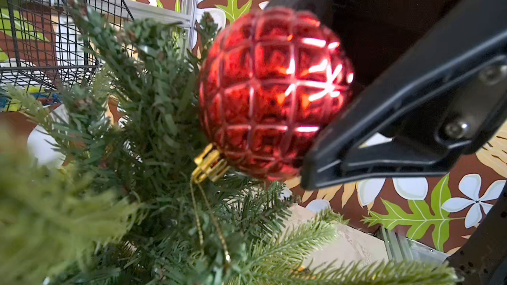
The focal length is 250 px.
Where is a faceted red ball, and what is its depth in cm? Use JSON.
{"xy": [276, 71], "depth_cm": 6.7}
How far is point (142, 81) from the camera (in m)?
0.101
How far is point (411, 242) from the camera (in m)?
0.734
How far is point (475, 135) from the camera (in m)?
0.095
